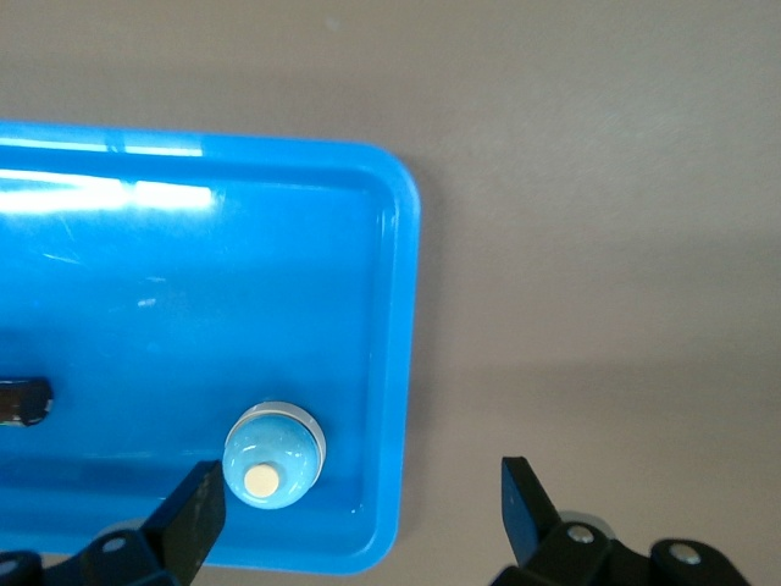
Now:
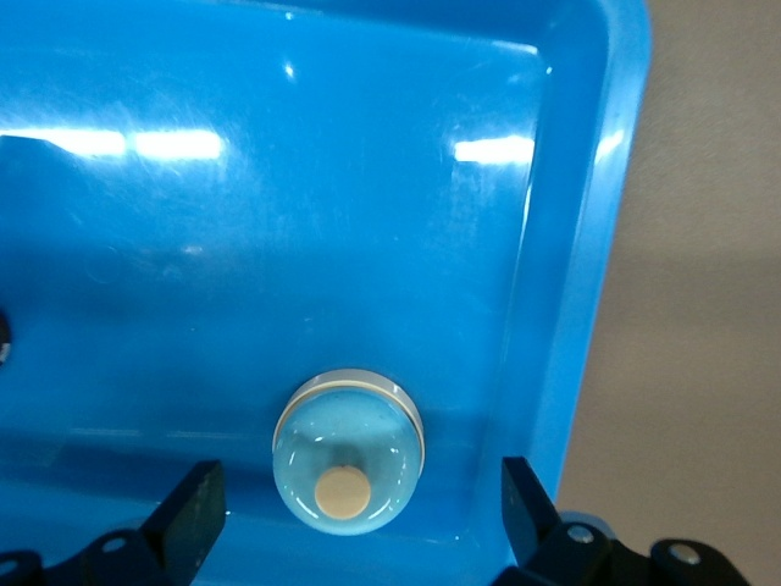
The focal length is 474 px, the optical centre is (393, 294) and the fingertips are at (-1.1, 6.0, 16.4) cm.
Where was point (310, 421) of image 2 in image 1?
[245, 436]
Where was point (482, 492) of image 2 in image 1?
[369, 477]
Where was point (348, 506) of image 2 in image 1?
[265, 489]
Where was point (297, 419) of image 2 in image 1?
[236, 436]
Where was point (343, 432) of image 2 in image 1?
[262, 442]
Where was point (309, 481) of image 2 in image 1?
[241, 474]
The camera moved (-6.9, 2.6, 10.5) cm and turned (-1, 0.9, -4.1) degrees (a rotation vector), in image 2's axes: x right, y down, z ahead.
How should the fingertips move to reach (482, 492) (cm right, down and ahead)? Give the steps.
Same point in image 1: (369, 477)
Lens distortion: small
With the camera's turn undone = (369, 477) rotated by (1, -0.9, 4.1) degrees = (349, 465)
Parallax in x = 349 - 482 = -133 px
Pixels from centre = 349 - 393 = -44 px
Depth = (focal length × move right - pixels from centre × move ahead) / parallax = (474 × (-6.9) - (-44) × 10.5) / (-133) = (-3270.6 - (-462)) / (-133) = -2808.6 / (-133) = 21.1 cm
Right of the camera = (x - centre x) × depth / focal length = (482 - 393) × 21.1 / 474 = 4.0 cm
Down from the camera = (y - centre y) × depth / focal length = (492 - 294) × 21.1 / 474 = 8.8 cm
Offset = (right, down, depth) - fingertips = (4.0, 8.8, 21.1) - (-1.1, 6.0, 16.4) = (5.1, 2.8, 4.7) cm
Would closing now pinch that exact spot? no
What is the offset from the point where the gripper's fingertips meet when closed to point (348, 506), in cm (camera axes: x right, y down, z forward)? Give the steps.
Same point in image 1: (265, 489)
Lens distortion: small
With the camera's turn undone = (265, 489) rotated by (1, -0.9, 4.1) degrees = (245, 470)
Parallax in x = 245 - 348 = -103 px
Pixels from centre = 245 - 393 = -148 px
Depth = (focal length × move right - pixels from centre × move ahead) / parallax = (474 × (-6.9) - (-148) × 10.5) / (-103) = (-3270.6 - (-1554)) / (-103) = -1716.6 / (-103) = 16.7 cm
Right of the camera = (x - centre x) × depth / focal length = (348 - 393) × 16.7 / 474 = -1.6 cm
Down from the camera = (y - centre y) × depth / focal length = (506 - 294) × 16.7 / 474 = 7.5 cm
Offset = (right, down, depth) - fingertips = (-1.6, 7.5, 16.7) - (-1.1, 6.0, 16.4) = (-0.5, 1.5, 0.3) cm
Would closing now pinch that exact spot? maybe
